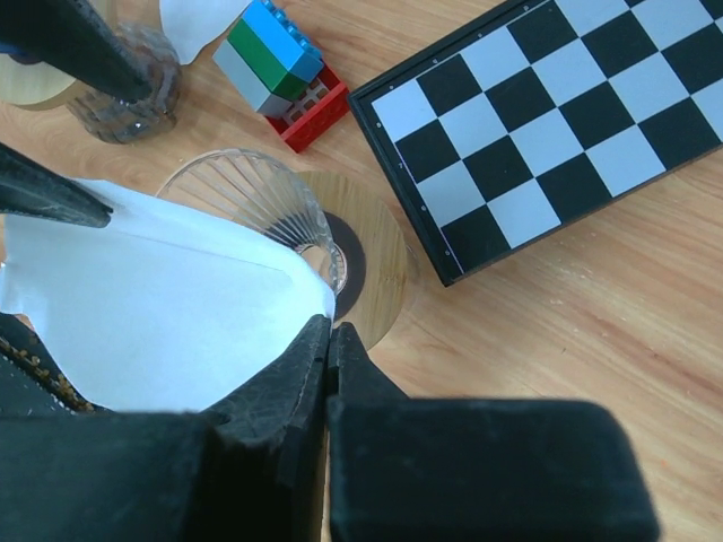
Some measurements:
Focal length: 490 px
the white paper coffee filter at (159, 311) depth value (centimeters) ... 17
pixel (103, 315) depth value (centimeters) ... 16
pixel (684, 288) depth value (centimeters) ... 34
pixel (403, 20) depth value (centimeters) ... 40
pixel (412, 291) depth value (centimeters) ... 37
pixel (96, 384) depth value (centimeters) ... 16
